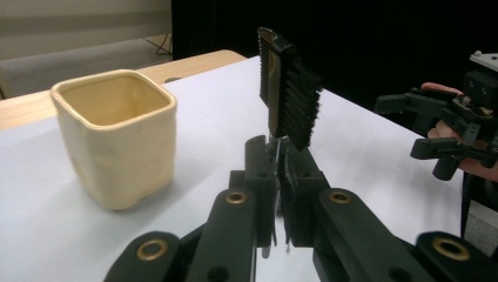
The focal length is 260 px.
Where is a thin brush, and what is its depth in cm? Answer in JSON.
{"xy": [291, 84], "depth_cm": 7.4}
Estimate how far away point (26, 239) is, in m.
0.22
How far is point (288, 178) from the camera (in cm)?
8.5
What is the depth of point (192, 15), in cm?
133.0
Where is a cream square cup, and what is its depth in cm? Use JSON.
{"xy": [116, 108], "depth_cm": 26.9}
